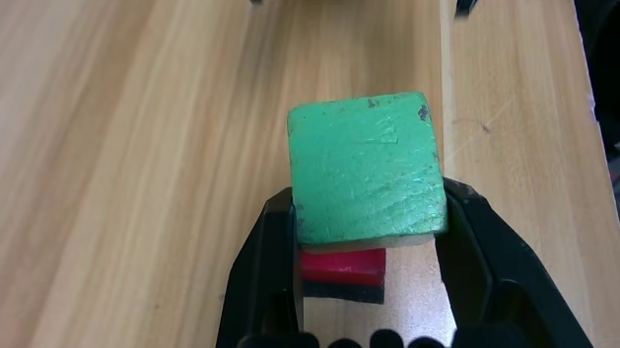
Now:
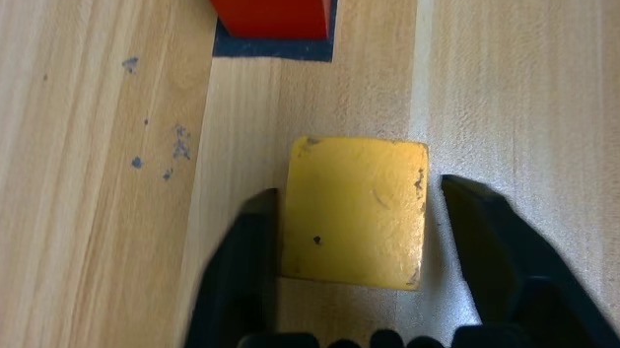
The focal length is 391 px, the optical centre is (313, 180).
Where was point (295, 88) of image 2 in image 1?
[346, 321]
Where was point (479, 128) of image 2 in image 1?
out of view
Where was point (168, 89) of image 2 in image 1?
hidden
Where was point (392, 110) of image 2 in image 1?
hidden
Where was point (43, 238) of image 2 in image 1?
out of view
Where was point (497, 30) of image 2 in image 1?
hidden
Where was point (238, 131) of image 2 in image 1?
out of view
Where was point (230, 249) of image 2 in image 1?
on the gripper
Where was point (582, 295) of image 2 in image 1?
on the gripper
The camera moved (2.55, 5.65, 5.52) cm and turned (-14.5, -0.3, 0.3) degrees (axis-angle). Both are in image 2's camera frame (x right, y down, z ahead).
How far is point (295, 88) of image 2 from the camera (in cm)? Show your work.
In image 1: (346, 321)
Lens distortion: small
With the camera's turn undone = (346, 321) rotated by (14.5, 0.3, -0.3) degrees = (347, 216)
Parallax in y = 216 - 88 = 128 px
Pixels from centre = 216 - 180 = 36 px
Depth = (focal length * move down - pixels from centre * move ahead) / parallax = (391 * 5.65 - 36 * 5.52) / 128 = (2209.15 - 198.72) / 128 = 2010.43 / 128 = 15.7 cm
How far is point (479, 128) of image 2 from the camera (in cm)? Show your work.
In image 1: out of view, so can't triangulate
Depth by eye: about 14.6 cm
